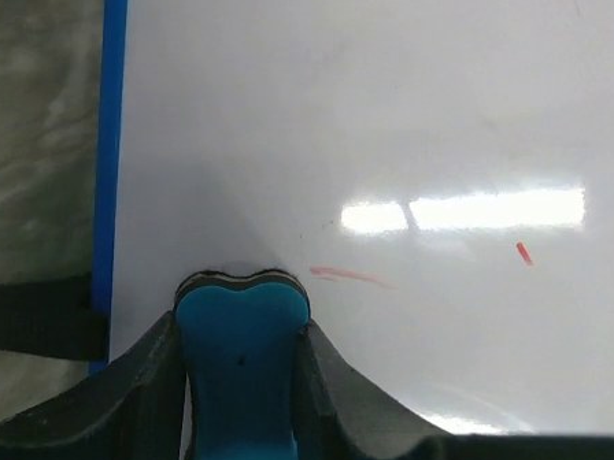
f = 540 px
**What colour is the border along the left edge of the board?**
Blue

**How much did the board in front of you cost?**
I can't tell what the board cost from this photo.

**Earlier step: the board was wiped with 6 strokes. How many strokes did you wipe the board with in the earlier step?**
I wiped the board with 6 strokes.

**Could you check which is nearer to the camera, the blue eraser seen at [240, 397] or the surface at [554, 371]?**
the blue eraser seen at [240, 397]

**What's the camera depth reading for the surface at [313, 204]?**
14.7cm

**Quick one: the surface at [89, 285] nearer the lens than the surface at [287, 314]? Reply YES or NO.**
NO

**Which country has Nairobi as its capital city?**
Kenya

**The whiteboard seen at [418, 96] is how far from the blue eraser seen at [240, 397]?**
9.3cm

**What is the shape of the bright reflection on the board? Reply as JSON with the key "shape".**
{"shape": "long narrow strip"}

